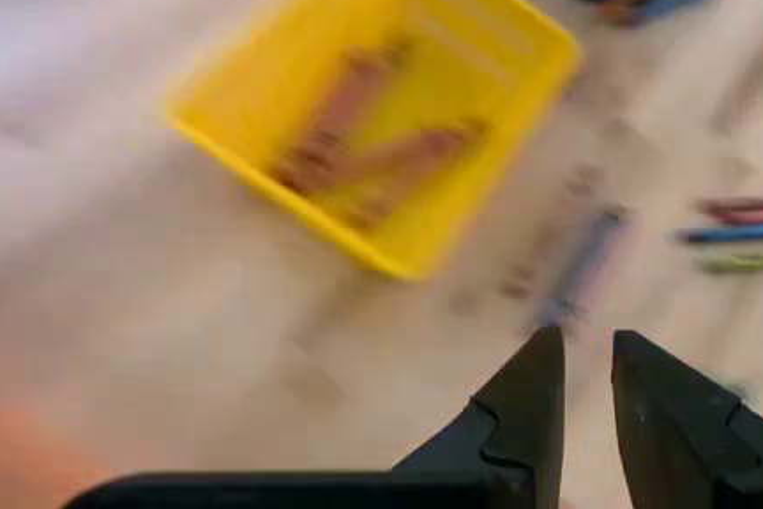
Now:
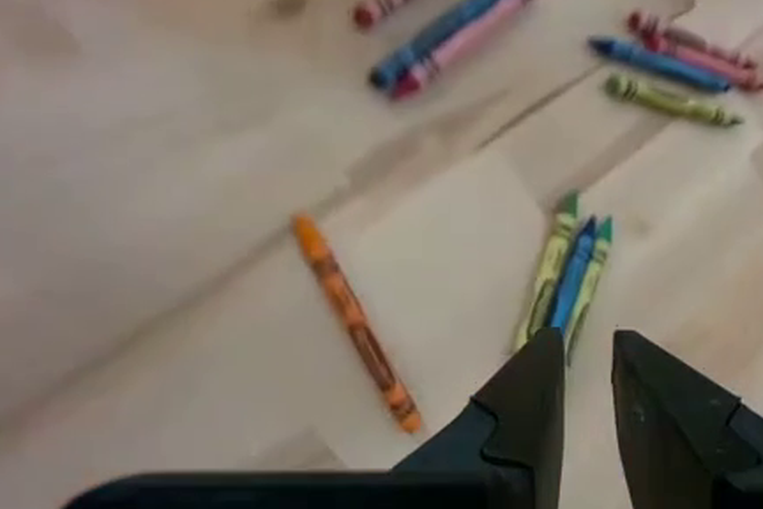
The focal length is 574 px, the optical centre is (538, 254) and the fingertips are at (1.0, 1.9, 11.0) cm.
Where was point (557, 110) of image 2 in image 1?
[672, 306]
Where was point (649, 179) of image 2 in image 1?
[760, 333]
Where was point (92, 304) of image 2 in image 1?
out of view
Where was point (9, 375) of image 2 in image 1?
out of view
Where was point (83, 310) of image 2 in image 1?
out of view
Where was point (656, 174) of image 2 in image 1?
out of view
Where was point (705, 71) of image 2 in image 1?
out of view
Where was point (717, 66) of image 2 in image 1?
out of view
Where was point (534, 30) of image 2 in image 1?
[634, 249]
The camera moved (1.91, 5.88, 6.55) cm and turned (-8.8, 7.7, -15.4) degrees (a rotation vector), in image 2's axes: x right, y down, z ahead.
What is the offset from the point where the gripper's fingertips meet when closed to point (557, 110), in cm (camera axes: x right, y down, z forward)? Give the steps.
Same point in image 1: (672, 306)
Lens distortion: small
Without the rotation = (672, 306) rotated by (8.8, -7.7, 15.4) degrees = (587, 241)
Disparity in y = 241 - 110 = 131 px
Pixels from centre = 241 - 254 = -13 px
Depth = (focal length * move down - pixels from centre * move ahead) / disparity = (574 * 5.88 - (-13) * 6.55) / 131 = (3375.12 - (-85.15)) / 131 = 3460.27 / 131 = 26.4 cm
Right of the camera = (x - centre x) * depth / focal length = (557 - 538) * 26.4 / 574 = 0.9 cm
Down from the camera = (y - centre y) * depth / focal length = (110 - 254) * 26.4 / 574 = -6.6 cm
Offset = (right, down, depth) - fingertips = (0.9, -6.6, 26.4) - (1.0, 1.9, 11.0) = (-0.1, -8.5, 15.4) cm
Between the fingers? no
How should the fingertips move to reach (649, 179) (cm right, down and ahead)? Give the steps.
Same point in image 1: (760, 333)
Lens distortion: small
Without the rotation = (760, 333) rotated by (8.8, -7.7, 15.4) degrees = (658, 287)
Disparity in y = 287 - 179 = 108 px
Pixels from centre = 287 - 254 = 33 px
Depth = (focal length * move down - pixels from centre * move ahead) / disparity = (574 * 5.88 - 33 * 6.55) / 108 = (3375.12 - 216.15) / 108 = 3158.97 / 108 = 29.2 cm
Right of the camera = (x - centre x) * depth / focal length = (649 - 538) * 29.2 / 574 = 5.6 cm
Down from the camera = (y - centre y) * depth / focal length = (179 - 254) * 29.2 / 574 = -3.8 cm
Offset = (right, down, depth) - fingertips = (5.6, -3.8, 29.2) - (1.0, 1.9, 11.0) = (4.6, -5.7, 18.2) cm
Between the fingers? no
